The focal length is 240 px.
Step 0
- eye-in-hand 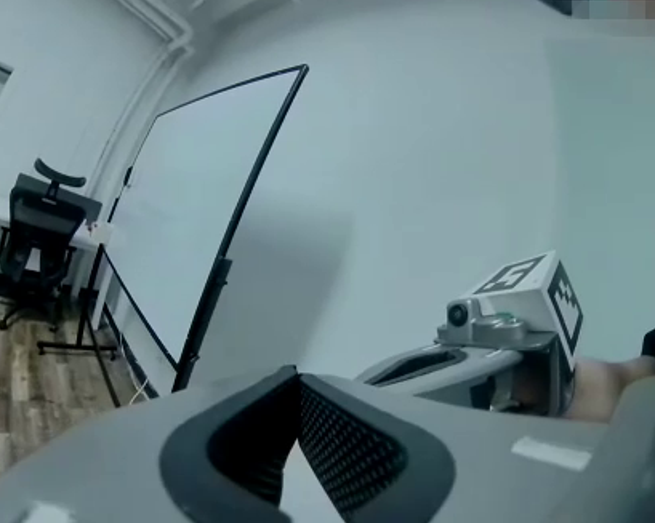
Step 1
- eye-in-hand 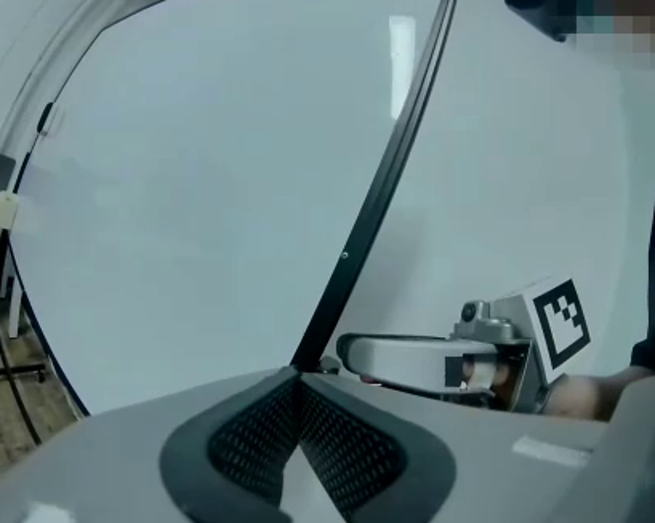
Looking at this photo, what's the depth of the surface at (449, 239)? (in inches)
Approx. 24.0in

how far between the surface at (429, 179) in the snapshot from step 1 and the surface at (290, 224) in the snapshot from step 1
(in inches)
Approx. 16.3in

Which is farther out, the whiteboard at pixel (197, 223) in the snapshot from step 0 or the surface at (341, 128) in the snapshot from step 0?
The surface at (341, 128) in the snapshot from step 0

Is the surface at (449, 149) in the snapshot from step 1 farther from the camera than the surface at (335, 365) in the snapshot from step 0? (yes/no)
No

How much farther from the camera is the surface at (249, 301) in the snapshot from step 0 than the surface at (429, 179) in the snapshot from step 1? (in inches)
16.4in

